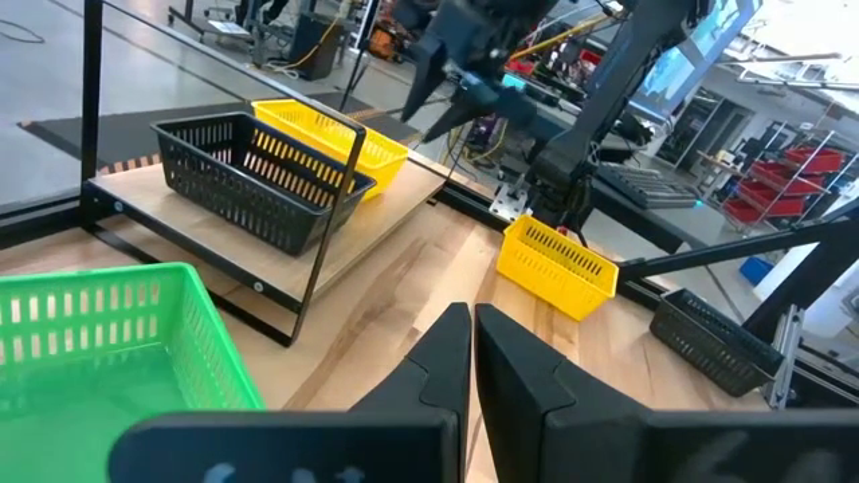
**How broad is the yellow basket at column 561, row 273, in cm? Leave out the unit.**
14.3

**How far from the camera would you say the green basket at column 121, row 354 is, in cm? Leave out the unit.**
27.4

**Camera distance of the black basket at column 266, row 203, in cm? Leave out the unit.**
33.1

